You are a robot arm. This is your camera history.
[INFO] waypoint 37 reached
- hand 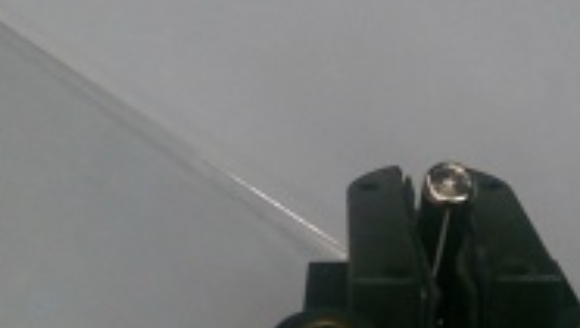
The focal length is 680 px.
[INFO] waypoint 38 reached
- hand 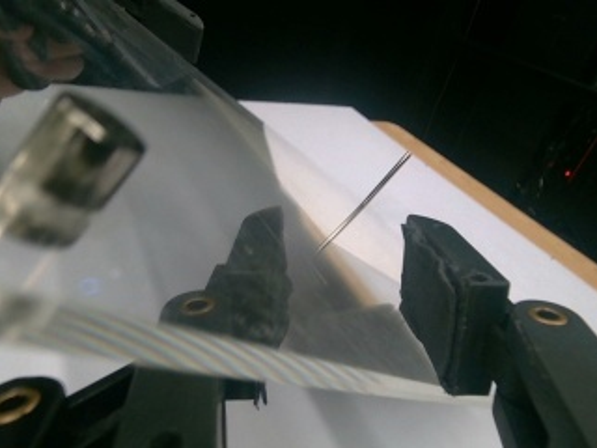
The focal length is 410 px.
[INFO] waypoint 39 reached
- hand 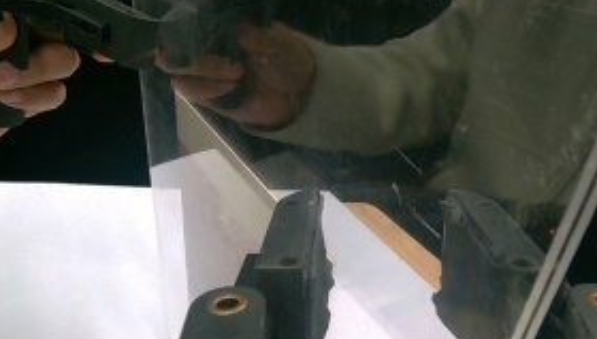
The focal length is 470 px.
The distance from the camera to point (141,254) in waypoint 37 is 0.151 m.
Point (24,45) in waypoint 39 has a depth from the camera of 0.245 m.
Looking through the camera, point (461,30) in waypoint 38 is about 1.364 m away.
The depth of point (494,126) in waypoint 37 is 0.165 m.
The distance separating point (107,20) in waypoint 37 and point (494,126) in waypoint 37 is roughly 0.109 m.
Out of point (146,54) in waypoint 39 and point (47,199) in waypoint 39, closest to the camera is point (146,54) in waypoint 39.
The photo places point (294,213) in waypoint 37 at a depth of 0.154 m.
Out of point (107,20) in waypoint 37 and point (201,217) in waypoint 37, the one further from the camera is point (107,20) in waypoint 37.
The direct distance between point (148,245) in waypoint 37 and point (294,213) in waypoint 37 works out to 0.033 m.
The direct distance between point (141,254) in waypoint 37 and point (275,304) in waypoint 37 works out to 0.032 m.
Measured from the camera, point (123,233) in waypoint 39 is 0.502 m away.
